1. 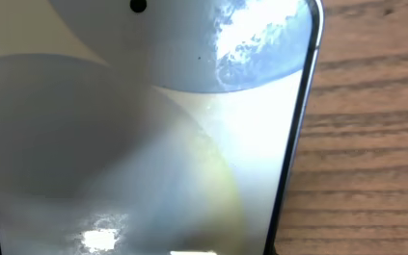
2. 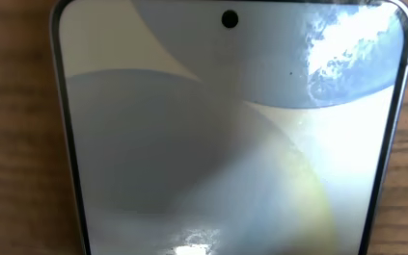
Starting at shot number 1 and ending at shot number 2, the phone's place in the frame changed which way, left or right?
right

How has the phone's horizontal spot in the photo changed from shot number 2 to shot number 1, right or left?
left

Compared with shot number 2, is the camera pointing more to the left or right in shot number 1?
right

